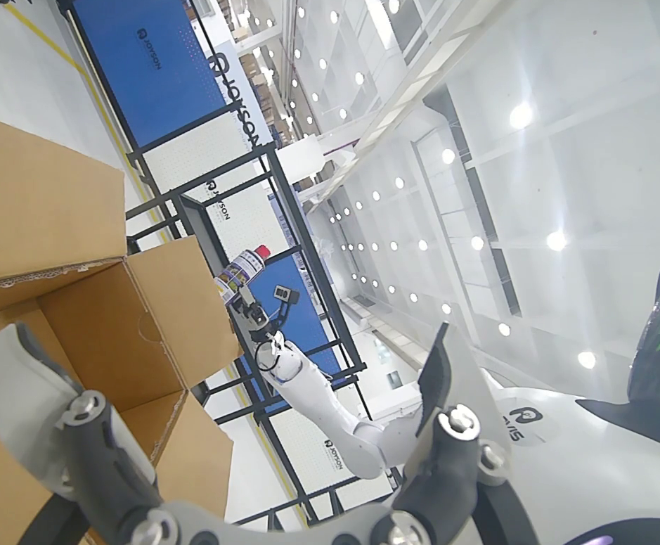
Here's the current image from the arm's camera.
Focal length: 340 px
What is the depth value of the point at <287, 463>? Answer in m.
3.214
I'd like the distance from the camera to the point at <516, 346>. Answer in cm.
547.6
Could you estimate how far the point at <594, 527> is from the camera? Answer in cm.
30.4
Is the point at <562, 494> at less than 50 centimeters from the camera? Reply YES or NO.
YES
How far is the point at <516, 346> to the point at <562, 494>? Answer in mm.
5849
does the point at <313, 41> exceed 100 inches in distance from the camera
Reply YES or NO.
YES
